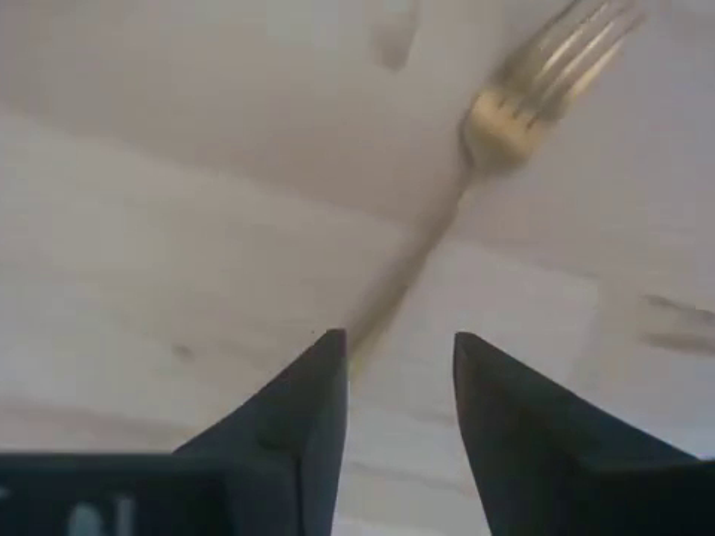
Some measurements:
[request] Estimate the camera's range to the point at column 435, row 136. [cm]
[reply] 15.8 cm
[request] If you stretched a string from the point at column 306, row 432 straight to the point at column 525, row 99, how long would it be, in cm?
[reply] 13.6 cm
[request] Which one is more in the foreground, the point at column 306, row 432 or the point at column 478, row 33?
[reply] the point at column 306, row 432
